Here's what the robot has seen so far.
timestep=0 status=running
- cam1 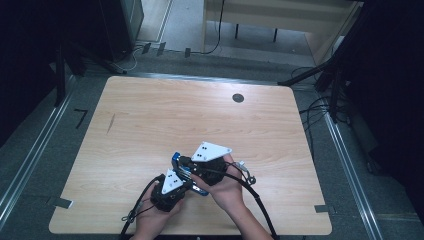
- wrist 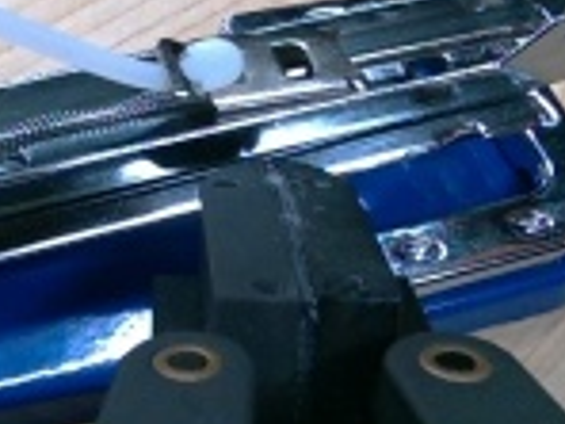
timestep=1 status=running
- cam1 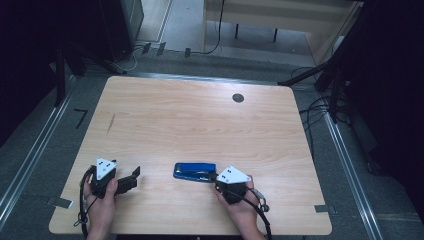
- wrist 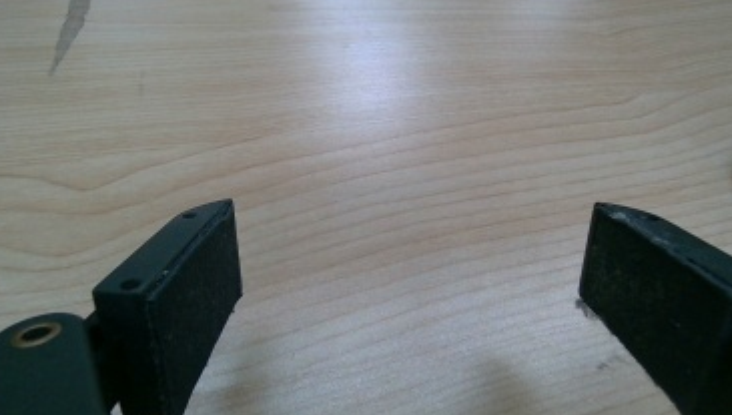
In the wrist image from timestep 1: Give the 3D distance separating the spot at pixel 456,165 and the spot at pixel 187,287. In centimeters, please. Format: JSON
{"result_cm": 10.9}

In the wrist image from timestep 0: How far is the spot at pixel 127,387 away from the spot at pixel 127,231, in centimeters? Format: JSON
{"result_cm": 4.1}

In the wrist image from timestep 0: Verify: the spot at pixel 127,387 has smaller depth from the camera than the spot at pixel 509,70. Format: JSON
{"result": true}

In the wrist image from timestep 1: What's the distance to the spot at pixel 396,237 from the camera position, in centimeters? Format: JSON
{"result_cm": 13.5}

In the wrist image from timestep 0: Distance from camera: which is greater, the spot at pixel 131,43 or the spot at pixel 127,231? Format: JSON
{"result": "spot at pixel 131,43"}

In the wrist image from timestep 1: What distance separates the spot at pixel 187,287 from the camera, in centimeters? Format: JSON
{"result_cm": 7.1}

